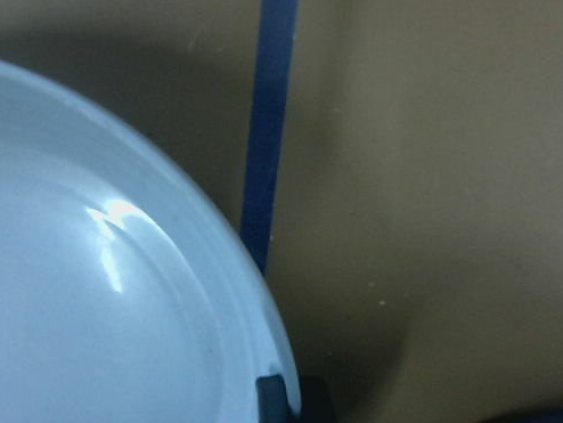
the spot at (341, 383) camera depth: 19.2 centimetres
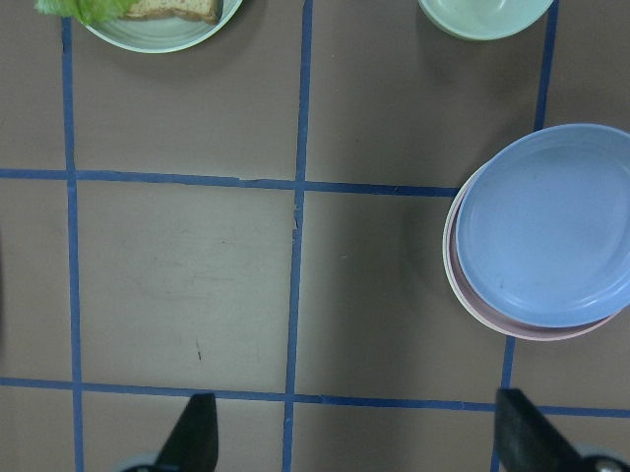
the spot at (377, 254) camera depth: 49.0 centimetres
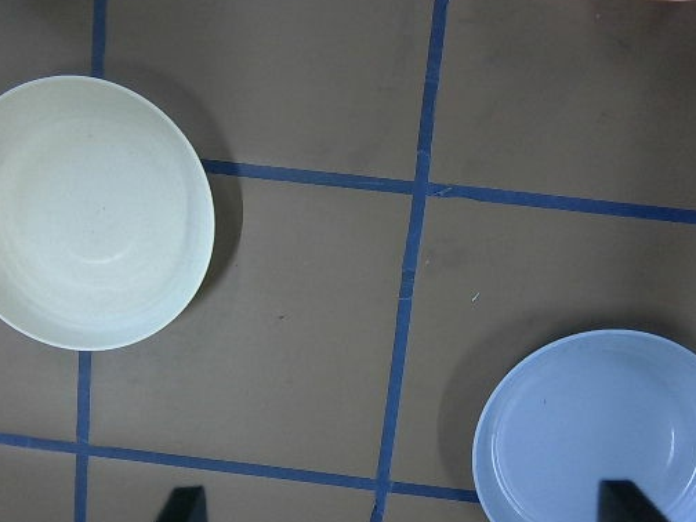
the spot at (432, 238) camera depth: 48.2 centimetres
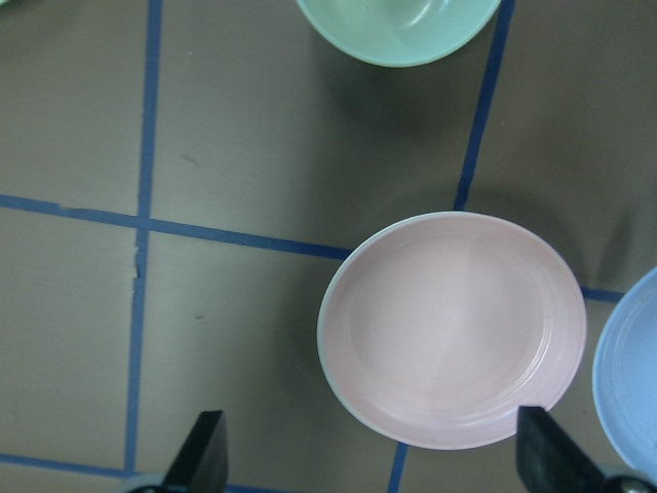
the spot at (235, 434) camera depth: 42.4 centimetres
